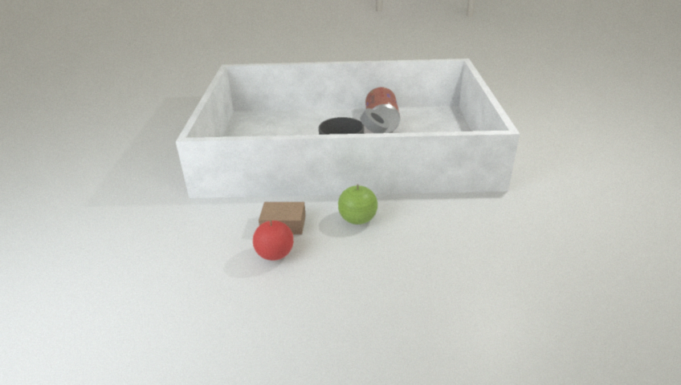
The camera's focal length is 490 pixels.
How do the can at pixel (385,106) and the box at pixel (284,214) compare, which is closer to the camera? -> box
Estimate the distance between the camera and the spot at pixel (246,67). (in inches) Round it. -> 46
Distance of the spot at pixel (676,63) from the lens? (in inches) Round it. -> 57
Estimate the distance between the camera and the spot at pixel (357,74). (in inches) Round it. -> 47
